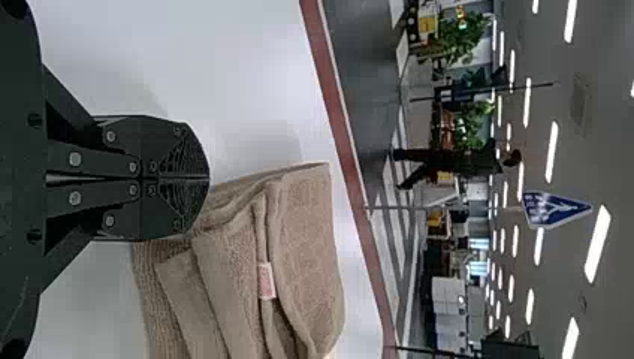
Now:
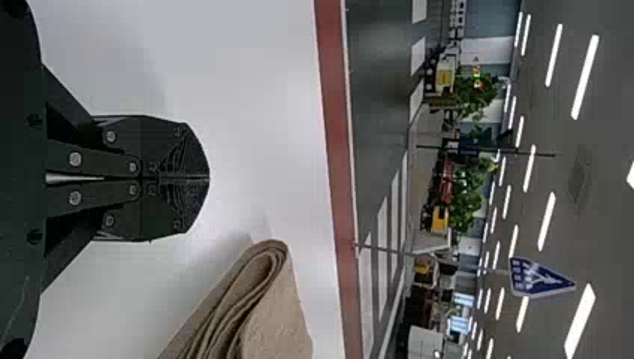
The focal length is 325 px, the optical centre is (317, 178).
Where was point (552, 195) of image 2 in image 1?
[554, 124]
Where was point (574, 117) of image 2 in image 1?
[568, 40]
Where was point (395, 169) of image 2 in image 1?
[393, 128]
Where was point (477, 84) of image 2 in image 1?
[462, 25]
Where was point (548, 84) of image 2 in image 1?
[535, 11]
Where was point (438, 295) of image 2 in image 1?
[454, 244]
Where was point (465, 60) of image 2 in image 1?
[446, 3]
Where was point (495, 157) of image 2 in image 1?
[490, 98]
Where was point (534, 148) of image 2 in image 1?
[529, 81]
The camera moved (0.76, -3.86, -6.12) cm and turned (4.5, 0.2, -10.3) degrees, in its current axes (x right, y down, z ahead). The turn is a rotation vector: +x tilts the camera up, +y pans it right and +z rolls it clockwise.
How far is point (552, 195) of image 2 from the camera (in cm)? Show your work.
Match in image 1: (554, 124)
Lens distortion: small
Corrected for the turn = (554, 124) rotated by (-4.5, -0.2, 10.3) degrees = (555, 193)
Shift in x = 555 - 552 = 3 px, too small to triangulate
Depth ≈ 600.9 cm
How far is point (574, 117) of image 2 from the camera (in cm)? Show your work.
Match in image 1: (568, 40)
Lens distortion: small
Corrected for the turn = (568, 40) rotated by (-4.5, -0.2, 10.3) degrees = (578, 115)
Shift in x = 578 - 574 = 4 px, too small to triangulate
Depth ≈ 528.5 cm
